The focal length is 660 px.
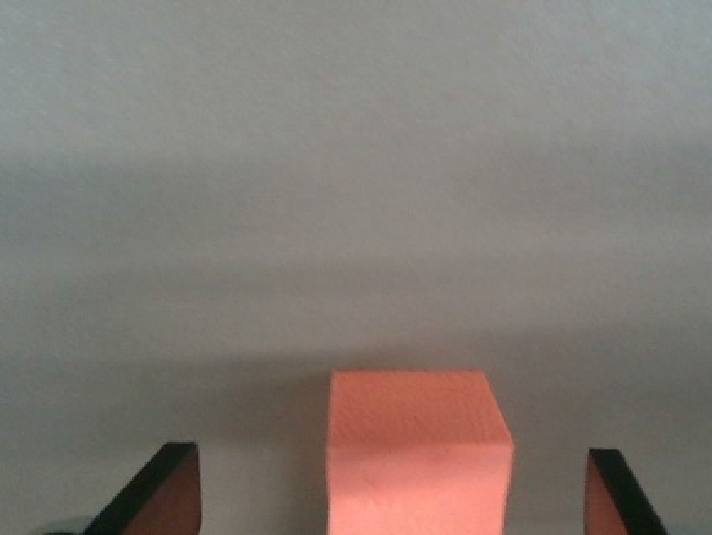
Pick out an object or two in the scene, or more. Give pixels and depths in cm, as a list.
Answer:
- orange block (415, 493): 20.7 cm

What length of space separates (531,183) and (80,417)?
194mm

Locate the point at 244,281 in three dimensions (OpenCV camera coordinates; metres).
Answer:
(-0.041, 0.005, 0.252)

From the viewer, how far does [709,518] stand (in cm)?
27.2

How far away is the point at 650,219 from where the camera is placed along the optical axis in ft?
0.793

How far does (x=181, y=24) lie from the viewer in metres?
0.230

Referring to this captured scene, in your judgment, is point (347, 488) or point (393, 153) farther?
point (393, 153)

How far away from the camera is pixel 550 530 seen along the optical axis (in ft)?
0.901

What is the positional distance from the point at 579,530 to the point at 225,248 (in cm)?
18.8

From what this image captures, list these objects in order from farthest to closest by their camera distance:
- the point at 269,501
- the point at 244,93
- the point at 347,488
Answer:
the point at 269,501, the point at 244,93, the point at 347,488

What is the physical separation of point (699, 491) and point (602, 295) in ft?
0.332

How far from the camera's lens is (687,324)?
0.826 ft

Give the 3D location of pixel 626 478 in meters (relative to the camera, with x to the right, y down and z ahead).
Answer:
(0.055, 0.043, 0.129)

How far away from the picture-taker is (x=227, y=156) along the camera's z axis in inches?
9.48

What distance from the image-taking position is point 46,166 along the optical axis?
0.799 feet

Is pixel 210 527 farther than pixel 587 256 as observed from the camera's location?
Yes

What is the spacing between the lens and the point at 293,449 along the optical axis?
0.267 metres

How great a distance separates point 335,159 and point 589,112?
0.096m
